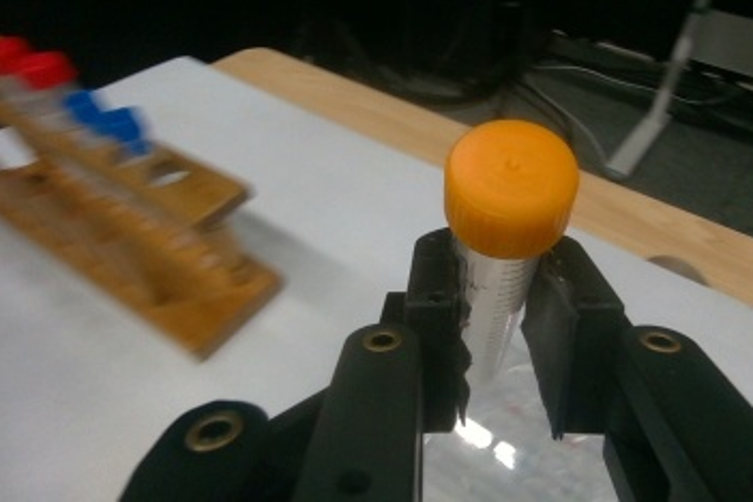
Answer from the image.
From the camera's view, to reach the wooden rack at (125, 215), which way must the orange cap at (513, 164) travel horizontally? Left
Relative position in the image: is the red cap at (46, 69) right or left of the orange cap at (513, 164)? Left
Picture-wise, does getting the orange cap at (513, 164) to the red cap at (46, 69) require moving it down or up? Up
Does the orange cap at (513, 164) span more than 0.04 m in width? Nope
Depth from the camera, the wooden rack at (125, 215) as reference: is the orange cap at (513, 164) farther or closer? Closer
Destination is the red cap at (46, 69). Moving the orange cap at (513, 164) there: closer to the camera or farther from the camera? Farther
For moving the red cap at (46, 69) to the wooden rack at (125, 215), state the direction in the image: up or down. Down
